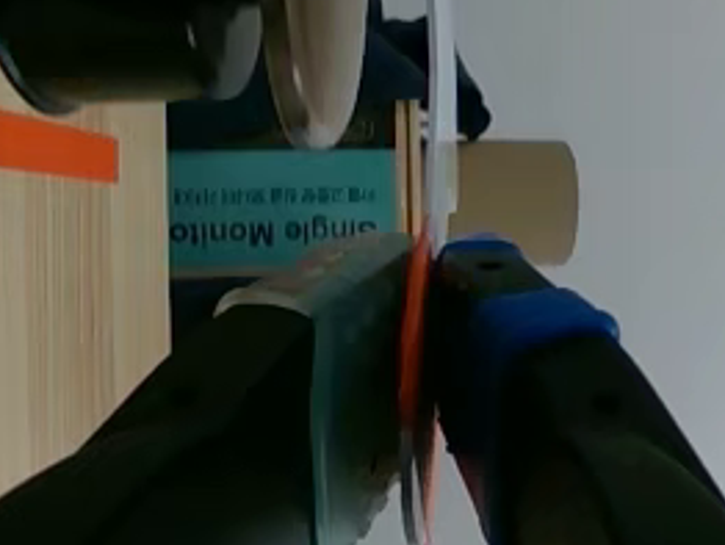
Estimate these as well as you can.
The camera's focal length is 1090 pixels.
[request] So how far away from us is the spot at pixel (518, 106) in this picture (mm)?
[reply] Maybe 1127 mm.
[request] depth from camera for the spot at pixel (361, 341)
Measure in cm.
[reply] Close to 11.1 cm.
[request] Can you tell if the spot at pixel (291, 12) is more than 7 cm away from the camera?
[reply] Yes.
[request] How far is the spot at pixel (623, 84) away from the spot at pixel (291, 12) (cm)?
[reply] That's roughly 102.1 cm.
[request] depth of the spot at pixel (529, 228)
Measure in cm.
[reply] The camera is 63.8 cm from the spot at pixel (529, 228).
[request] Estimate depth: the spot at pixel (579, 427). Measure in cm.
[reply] Approximately 8.7 cm.
